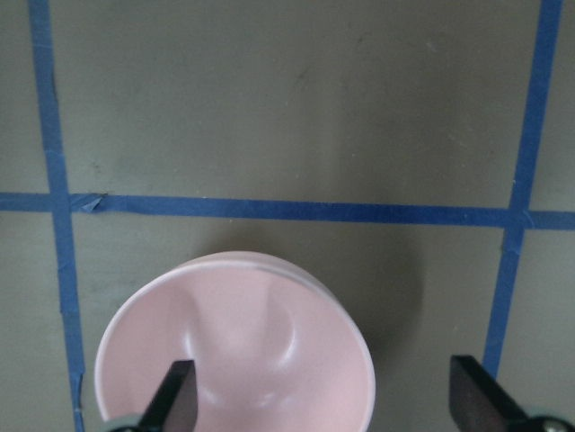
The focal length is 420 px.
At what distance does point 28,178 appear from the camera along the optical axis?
0.686ft

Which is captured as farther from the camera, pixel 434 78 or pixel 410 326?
pixel 410 326

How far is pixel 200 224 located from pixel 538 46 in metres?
0.180

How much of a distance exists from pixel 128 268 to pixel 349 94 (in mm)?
144

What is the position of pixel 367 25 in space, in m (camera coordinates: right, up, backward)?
(0.035, 0.087, -0.189)

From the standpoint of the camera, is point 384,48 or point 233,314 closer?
point 384,48

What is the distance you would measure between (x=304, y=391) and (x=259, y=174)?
11.5cm

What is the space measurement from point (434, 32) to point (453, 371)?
0.473 ft

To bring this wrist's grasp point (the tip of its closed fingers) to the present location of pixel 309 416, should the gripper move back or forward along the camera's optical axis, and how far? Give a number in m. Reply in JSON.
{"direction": "forward", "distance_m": 0.049}

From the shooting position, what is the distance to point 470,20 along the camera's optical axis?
187 mm

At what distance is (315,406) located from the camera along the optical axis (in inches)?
8.22

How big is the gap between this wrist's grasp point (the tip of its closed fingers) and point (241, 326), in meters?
0.074

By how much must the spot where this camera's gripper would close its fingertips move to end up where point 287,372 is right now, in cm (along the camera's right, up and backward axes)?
(-1.3, -2.6, -6.6)

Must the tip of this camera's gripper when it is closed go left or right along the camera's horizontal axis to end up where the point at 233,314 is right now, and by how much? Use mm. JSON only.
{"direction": "left", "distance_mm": 42}

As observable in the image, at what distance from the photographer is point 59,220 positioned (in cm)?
21.4

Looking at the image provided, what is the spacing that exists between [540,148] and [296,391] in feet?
0.569

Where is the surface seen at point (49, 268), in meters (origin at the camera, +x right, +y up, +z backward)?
(-0.127, -0.027, -0.221)

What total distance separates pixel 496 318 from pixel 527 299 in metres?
0.019

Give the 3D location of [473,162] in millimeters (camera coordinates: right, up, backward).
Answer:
(90, 27, -203)

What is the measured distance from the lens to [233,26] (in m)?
0.190

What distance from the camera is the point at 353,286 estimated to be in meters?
0.220

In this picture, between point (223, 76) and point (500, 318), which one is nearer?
point (223, 76)

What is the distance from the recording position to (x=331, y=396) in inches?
7.92

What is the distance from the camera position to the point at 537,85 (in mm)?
193

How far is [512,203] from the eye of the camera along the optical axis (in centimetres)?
20.8
